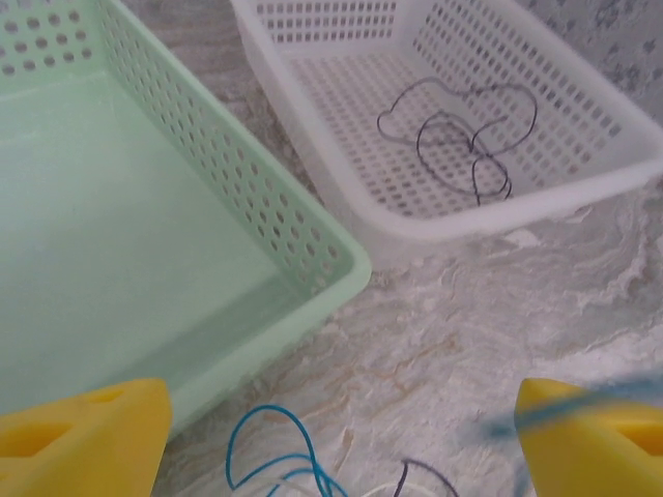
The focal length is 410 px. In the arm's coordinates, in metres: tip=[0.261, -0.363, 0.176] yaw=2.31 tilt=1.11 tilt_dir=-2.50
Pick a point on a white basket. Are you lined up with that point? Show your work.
White basket: at (333, 61)
Spot straight below the gripper: (284, 488)
Error right in the image ≈ 0.017 m
Error up in the image ≈ 0.406 m
Image right, in the arm's axes = (cos(yaw), sin(yaw)) = (cos(2.31), sin(2.31)) = (-0.674, 0.739)
Image up, in the arm's axes = (-sin(yaw), cos(yaw)) = (-0.739, -0.674)
Move = error right × image right + error up × image up = 0.017 × (-0.674, 0.739) + 0.406 × (-0.739, -0.674) = (-0.311, -0.261) m
Target = tip + move = (0.261, -0.363) + (-0.311, -0.261) = (-0.050, -0.624) m
Length of the move = √((-0.311)² + (-0.261)²) = 0.406 m
Lined up (within 0.02 m)? 0.406 ≥ 0.02, so no
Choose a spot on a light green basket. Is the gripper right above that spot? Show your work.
Light green basket: at (167, 254)
Spot straight below the gripper: (284, 488)
Error right in the image ≈ -0.093 m
Error up in the image ≈ 0.136 m
Image right, in the arm's axes = (cos(yaw), sin(yaw)) = (cos(2.31), sin(2.31)) = (-0.674, 0.739)
Image up, in the arm's axes = (-sin(yaw), cos(yaw)) = (-0.739, -0.674)
Move = error right × image right + error up × image up = -0.093 × (-0.674, 0.739) + 0.136 × (-0.739, -0.674) = (-0.038, -0.160) m
Target = tip + move = (0.261, -0.363) + (-0.038, -0.160) = (0.223, -0.523) m
Length of the move = √((-0.038)² + (-0.160)²) = 0.164 m
Lined up (within 0.02 m)? 0.164 ≥ 0.02, so no
